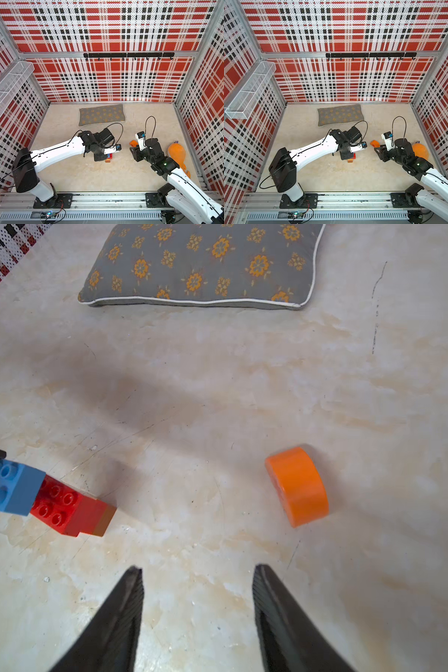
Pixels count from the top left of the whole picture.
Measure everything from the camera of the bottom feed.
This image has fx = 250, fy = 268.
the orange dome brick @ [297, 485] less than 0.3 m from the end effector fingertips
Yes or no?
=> Yes
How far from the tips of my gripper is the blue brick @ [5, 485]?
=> 15.3 cm
